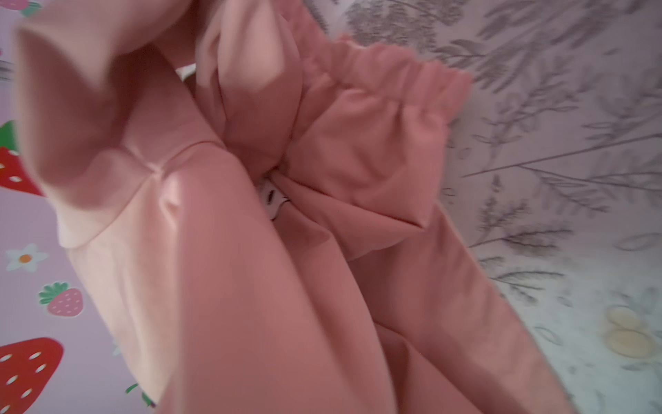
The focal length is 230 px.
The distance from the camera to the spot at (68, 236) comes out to 12 cm.
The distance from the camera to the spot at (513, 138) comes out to 11 cm.
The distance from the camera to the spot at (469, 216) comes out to 13 cm.
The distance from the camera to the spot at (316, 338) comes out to 9 cm.
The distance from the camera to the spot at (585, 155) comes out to 10 cm.
